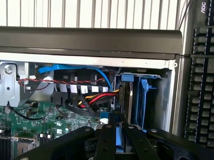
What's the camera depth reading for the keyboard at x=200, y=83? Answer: About 28.3 cm.
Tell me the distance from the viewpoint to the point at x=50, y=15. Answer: About 34.5 cm.
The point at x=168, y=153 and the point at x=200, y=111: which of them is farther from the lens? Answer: The point at x=200, y=111.
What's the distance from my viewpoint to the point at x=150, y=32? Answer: About 15.6 cm.
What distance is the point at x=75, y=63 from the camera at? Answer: About 16.8 cm.
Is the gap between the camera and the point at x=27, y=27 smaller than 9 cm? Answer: Nope.
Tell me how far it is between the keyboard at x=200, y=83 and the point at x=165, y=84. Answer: About 16.6 cm.
